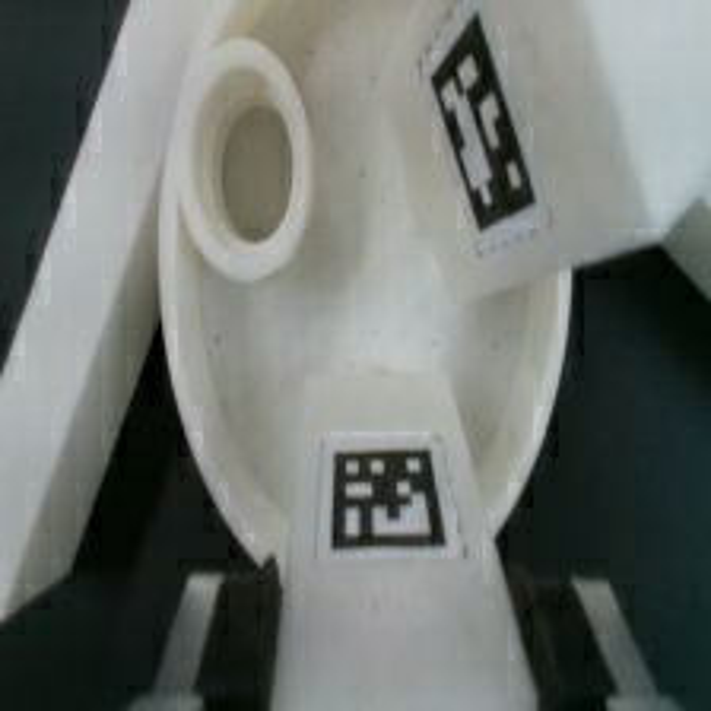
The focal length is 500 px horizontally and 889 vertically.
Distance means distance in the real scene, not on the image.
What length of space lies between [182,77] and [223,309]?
3.7cm

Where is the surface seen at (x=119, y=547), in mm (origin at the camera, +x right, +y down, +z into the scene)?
(-78, 36, 163)

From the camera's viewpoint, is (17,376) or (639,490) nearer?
(17,376)

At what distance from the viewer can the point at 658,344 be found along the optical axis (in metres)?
0.153

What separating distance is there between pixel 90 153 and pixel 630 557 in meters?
0.167

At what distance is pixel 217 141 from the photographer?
0.461 feet

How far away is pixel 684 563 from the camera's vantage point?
0.153m

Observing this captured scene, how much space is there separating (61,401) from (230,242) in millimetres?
49

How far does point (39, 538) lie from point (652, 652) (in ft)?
0.586

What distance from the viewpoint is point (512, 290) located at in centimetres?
14.3

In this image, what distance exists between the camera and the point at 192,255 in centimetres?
13.8

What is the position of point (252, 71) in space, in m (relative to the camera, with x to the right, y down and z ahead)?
(-0.027, -0.040, 0.127)

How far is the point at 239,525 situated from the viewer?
0.130 m

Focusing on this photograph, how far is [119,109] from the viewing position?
130 mm

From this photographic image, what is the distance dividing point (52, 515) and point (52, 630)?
0.134 ft

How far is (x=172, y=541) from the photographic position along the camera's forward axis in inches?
6.37

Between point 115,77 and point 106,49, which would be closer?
point 115,77

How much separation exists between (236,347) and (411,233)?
0.181 ft

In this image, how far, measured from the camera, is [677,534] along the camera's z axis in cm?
15.3

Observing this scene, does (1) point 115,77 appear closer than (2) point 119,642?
Yes

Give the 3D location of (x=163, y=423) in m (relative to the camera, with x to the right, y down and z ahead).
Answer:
(-0.063, 0.013, 0.162)
